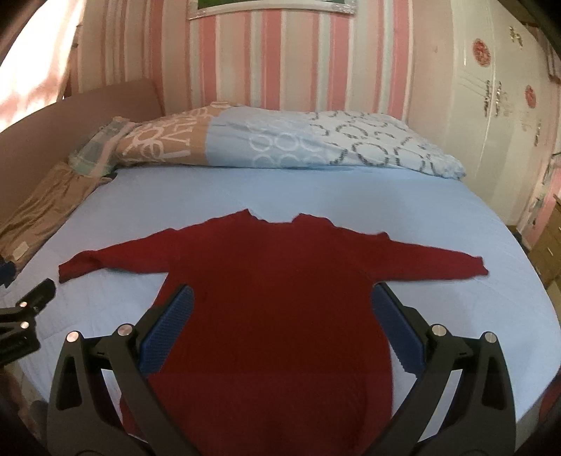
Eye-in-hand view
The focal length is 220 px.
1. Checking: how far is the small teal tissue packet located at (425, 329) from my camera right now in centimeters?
I'd need a view that shows the small teal tissue packet, and this one doesn't.
2. Locate a striped wall with one point.
(281, 63)
